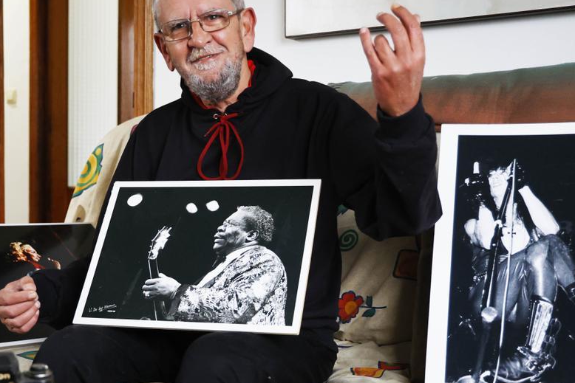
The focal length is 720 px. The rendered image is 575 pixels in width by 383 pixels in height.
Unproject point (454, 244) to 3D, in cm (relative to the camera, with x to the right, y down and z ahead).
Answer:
(27, 9, 120)

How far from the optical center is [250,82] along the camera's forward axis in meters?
1.47

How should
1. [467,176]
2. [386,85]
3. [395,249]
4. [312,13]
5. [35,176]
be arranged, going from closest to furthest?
1. [386,85]
2. [467,176]
3. [395,249]
4. [312,13]
5. [35,176]

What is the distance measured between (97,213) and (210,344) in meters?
0.76

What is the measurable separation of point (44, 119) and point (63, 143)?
0.14m

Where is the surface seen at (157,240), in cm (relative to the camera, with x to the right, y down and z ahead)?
(-23, 9, 125)

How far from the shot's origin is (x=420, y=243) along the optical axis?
1405 mm

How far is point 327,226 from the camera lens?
1.29 m

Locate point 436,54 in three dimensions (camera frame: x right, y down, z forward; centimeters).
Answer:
(36, -33, 180)

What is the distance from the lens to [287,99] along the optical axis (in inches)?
55.1

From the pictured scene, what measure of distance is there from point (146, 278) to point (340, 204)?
44 cm

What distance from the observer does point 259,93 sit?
1.39 m

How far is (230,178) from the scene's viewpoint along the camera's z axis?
1355 mm

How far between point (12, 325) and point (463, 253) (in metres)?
0.78

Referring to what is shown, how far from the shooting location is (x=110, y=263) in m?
1.25

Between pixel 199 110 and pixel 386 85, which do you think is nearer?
pixel 386 85

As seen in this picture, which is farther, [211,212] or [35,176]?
[35,176]

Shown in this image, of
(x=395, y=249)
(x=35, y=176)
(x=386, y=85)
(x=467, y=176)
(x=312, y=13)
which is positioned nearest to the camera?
(x=386, y=85)

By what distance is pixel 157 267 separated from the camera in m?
1.22

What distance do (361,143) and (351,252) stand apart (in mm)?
362

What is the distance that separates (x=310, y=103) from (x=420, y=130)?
0.36 metres

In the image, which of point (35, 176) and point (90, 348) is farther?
point (35, 176)

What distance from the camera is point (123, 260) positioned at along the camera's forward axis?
49.2 inches
